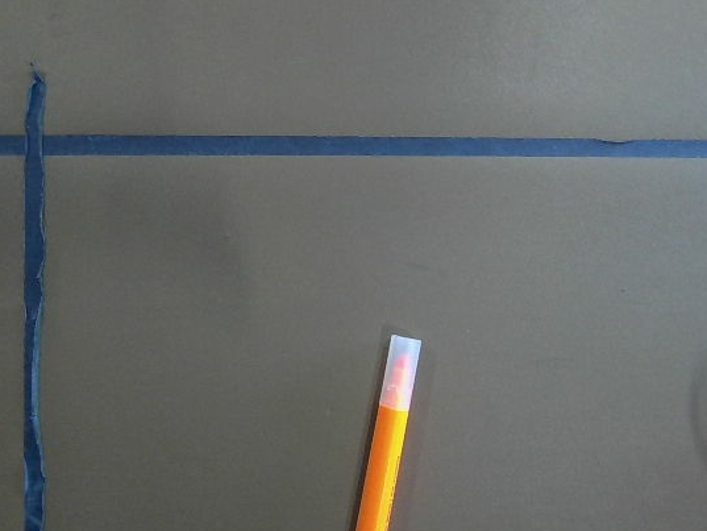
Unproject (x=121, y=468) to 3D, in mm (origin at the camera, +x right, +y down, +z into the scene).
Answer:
(-112, 99, 301)

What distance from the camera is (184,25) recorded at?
0.315m

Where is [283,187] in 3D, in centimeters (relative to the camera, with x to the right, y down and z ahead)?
(-3.6, -4.0, 31.5)

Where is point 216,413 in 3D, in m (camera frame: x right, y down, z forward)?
(-0.068, 0.073, 0.307)

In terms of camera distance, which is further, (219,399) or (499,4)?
(499,4)

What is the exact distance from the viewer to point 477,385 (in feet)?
1.044

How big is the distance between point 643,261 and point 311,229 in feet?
0.594

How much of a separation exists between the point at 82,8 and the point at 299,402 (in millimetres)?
226

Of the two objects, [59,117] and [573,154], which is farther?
[573,154]

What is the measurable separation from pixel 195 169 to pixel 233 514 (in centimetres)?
17.3

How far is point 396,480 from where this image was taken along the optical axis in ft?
1.024

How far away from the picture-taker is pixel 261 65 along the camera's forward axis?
0.318m

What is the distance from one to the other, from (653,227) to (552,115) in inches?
3.27

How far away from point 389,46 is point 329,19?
0.034 meters

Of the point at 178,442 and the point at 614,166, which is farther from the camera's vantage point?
the point at 614,166

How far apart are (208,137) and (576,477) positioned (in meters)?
0.261

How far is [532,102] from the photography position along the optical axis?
1.078 feet

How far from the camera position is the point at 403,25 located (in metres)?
0.325

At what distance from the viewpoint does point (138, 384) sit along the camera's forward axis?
0.998ft

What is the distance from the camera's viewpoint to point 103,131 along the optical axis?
12.18 inches

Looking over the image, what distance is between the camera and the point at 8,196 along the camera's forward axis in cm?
30.4
